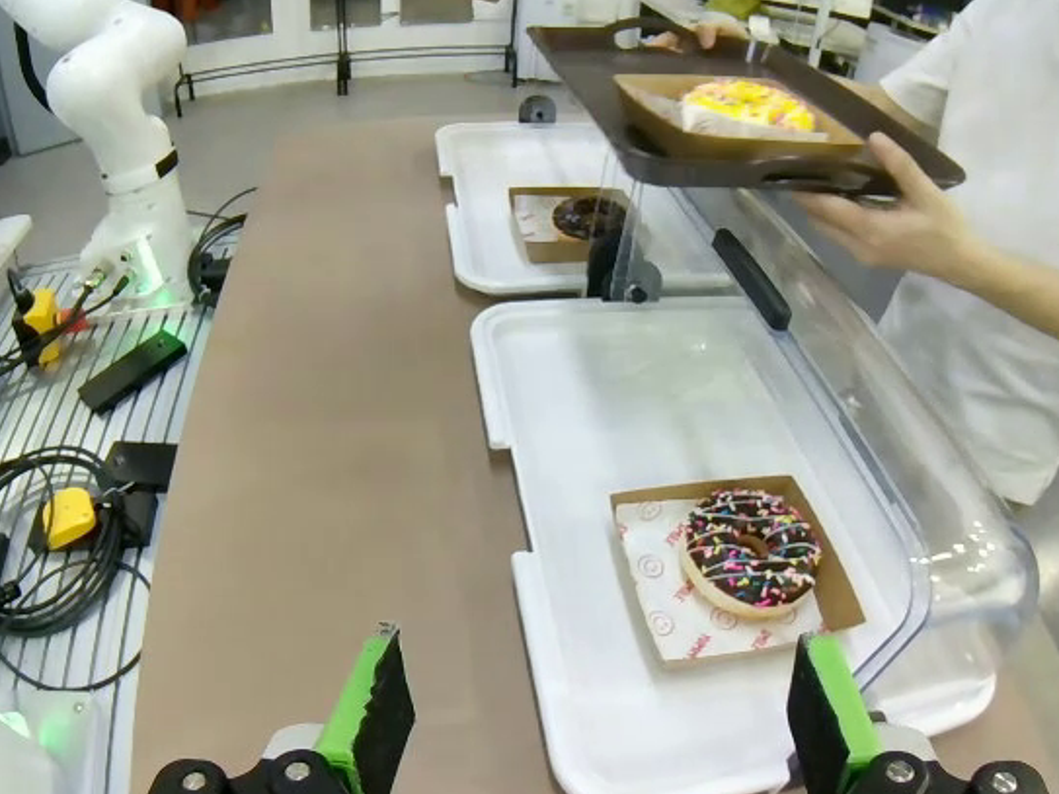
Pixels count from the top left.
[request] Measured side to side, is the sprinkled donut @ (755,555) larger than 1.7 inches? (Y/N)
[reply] Y.
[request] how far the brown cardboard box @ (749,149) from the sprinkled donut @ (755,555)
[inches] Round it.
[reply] 11
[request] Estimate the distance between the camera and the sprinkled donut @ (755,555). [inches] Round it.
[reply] 17
